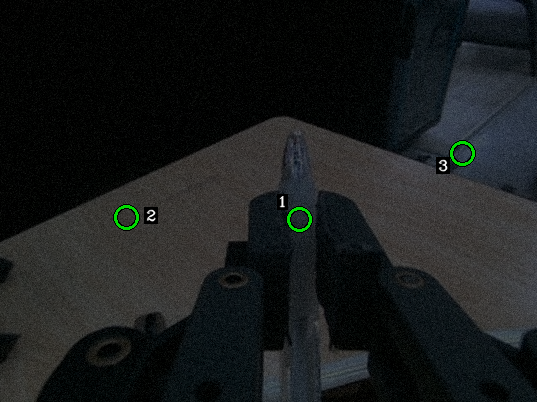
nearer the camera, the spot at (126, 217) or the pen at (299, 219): The pen at (299, 219)
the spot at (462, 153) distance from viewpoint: 173.1 cm
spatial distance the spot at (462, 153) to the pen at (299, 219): 188.5 cm
